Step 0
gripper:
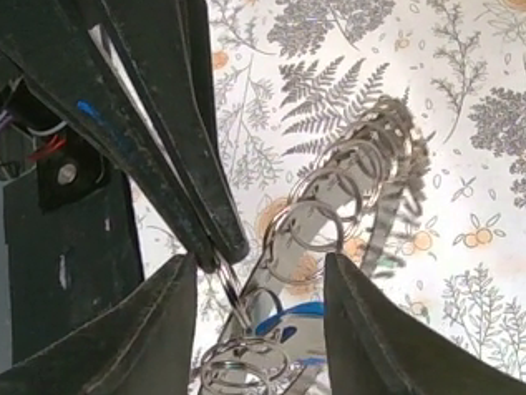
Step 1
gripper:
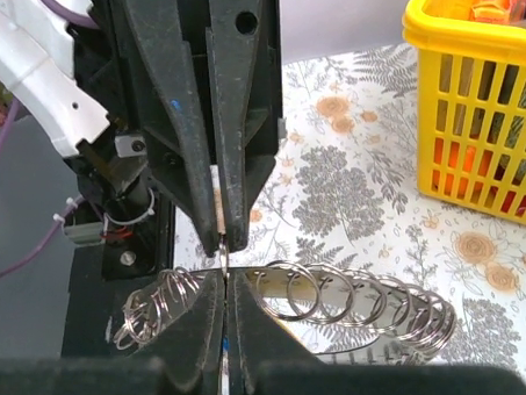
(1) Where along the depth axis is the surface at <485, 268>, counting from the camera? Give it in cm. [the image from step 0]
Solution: ~38.1 cm
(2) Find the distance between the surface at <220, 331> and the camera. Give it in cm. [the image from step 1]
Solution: ~9.2 cm
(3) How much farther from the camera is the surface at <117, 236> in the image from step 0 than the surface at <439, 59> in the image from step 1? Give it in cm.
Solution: 13.4 cm
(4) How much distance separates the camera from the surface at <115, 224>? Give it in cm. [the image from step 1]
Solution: ~56.2 cm
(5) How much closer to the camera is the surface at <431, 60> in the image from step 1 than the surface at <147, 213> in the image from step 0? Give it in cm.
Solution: 12.5 cm
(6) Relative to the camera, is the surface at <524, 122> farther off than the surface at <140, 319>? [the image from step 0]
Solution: Yes
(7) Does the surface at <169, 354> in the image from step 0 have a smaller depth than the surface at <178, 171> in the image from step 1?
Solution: Yes
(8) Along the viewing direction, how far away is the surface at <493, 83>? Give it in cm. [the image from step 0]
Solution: ~43.0 cm
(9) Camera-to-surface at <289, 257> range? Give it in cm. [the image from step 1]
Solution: ~52.4 cm
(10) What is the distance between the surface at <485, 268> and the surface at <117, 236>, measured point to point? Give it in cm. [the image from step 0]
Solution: ~28.1 cm
